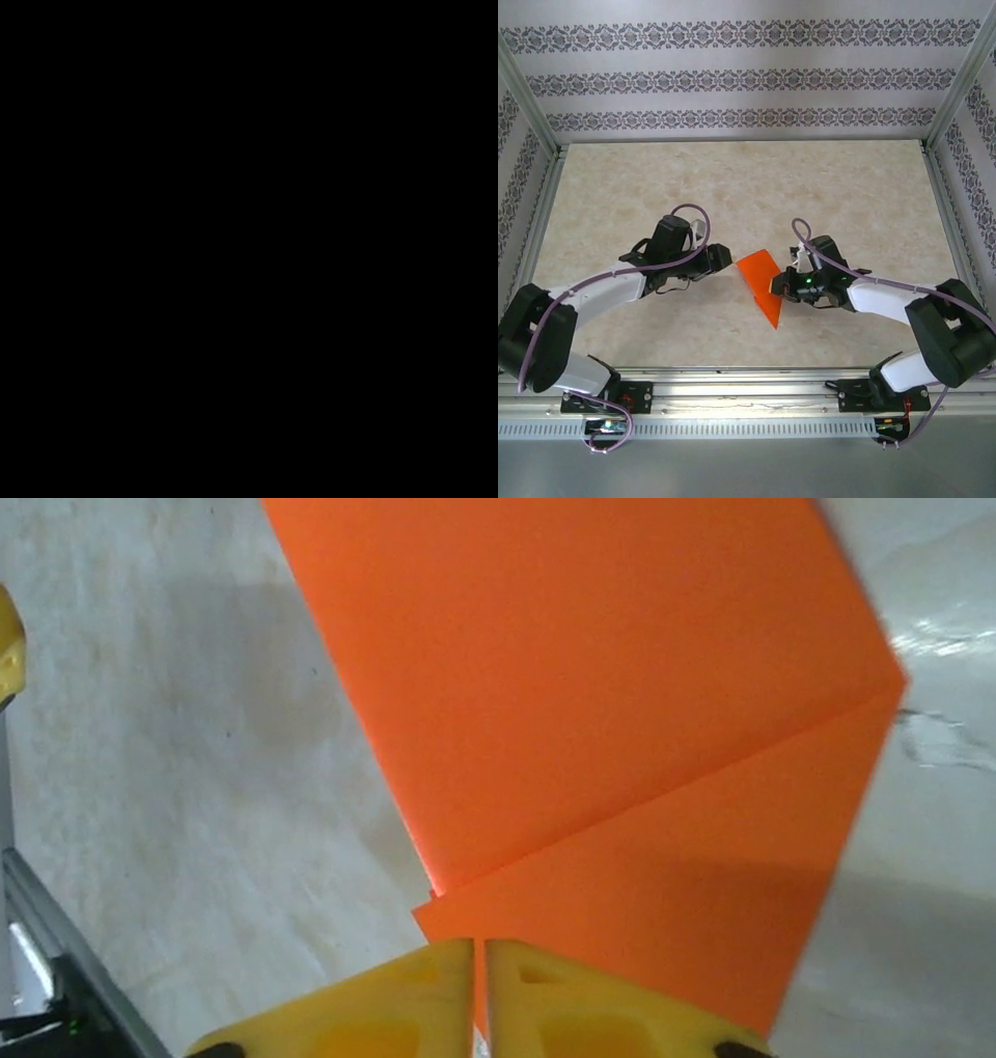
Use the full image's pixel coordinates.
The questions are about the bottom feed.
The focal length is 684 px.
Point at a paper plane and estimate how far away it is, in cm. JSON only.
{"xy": [598, 638], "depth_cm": 11.7}
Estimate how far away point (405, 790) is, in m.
0.143
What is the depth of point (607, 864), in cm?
12.1
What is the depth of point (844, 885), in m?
0.103
